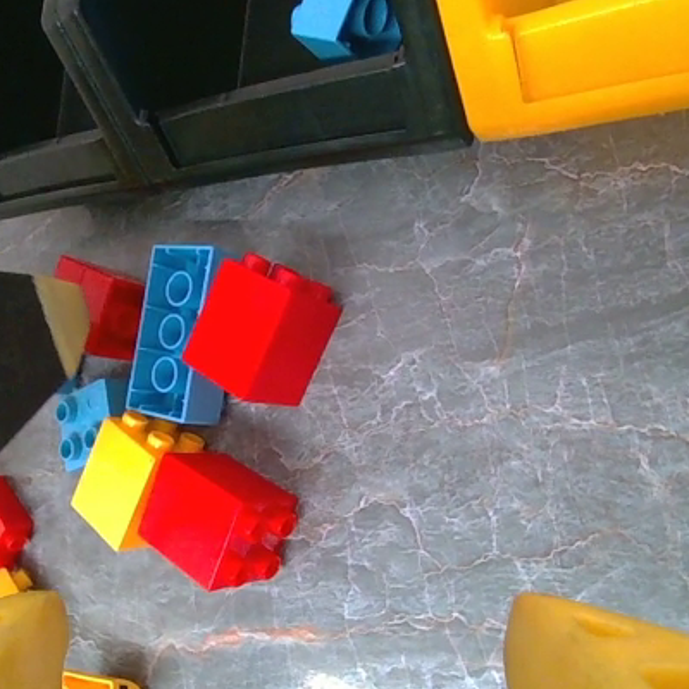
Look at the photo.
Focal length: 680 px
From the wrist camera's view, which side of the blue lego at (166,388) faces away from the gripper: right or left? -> Left.
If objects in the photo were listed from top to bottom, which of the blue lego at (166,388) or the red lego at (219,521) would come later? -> The red lego.
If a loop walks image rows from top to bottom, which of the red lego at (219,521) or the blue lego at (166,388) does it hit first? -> The blue lego.
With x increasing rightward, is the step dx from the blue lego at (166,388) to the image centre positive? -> Yes.
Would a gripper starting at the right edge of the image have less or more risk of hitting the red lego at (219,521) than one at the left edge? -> Less.
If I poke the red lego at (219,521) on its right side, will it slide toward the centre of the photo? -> No.
